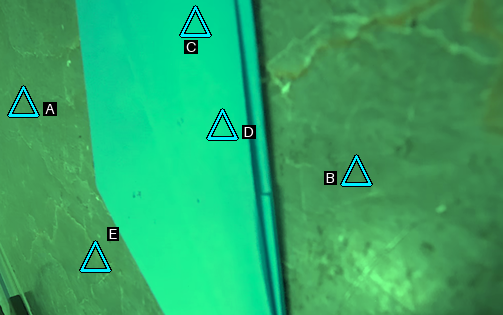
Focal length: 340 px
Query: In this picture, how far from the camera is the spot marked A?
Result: 23.5 centimetres
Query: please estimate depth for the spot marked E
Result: 17.5 centimetres
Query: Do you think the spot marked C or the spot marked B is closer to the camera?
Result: The spot marked B
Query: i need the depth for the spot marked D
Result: 8.9 centimetres
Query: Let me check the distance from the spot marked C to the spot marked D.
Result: 2.5 centimetres
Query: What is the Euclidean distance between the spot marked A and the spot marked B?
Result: 24.2 centimetres
